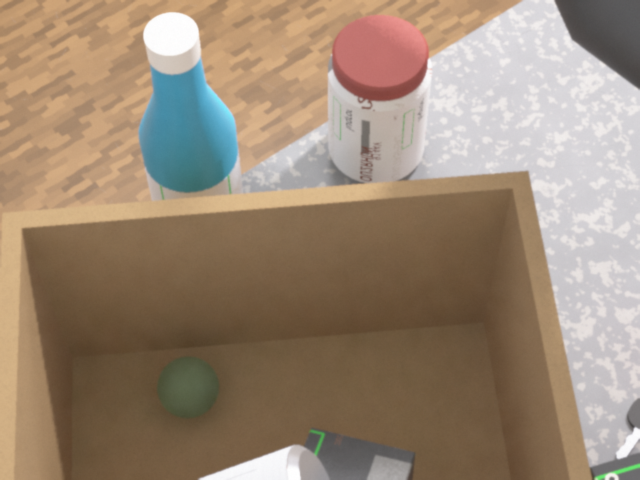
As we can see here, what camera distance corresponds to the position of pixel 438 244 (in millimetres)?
795

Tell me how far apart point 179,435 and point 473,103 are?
1.108 ft

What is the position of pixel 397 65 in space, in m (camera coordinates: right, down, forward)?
(0.051, -0.115, 0.865)

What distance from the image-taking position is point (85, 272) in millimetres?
786

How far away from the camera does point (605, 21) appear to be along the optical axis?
0.71m

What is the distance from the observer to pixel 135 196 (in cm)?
197.2

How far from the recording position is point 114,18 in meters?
2.15

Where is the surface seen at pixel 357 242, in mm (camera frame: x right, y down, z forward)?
(22, 1, 784)

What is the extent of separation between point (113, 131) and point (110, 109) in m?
0.04

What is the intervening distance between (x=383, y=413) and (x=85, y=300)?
0.21 metres

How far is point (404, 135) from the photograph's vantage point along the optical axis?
35.51 inches

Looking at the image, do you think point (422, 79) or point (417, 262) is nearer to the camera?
point (417, 262)

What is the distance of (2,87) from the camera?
6.821 feet

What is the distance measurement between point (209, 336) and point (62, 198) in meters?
1.15

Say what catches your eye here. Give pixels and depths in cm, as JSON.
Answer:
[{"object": "bottle", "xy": [185, 119], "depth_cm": 77.0}, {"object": "jar", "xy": [378, 98], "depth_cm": 86.3}]

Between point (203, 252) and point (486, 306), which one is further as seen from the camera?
point (486, 306)

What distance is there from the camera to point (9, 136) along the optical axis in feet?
6.66

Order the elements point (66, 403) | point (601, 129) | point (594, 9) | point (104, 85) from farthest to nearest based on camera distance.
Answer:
point (104, 85) > point (601, 129) > point (66, 403) > point (594, 9)
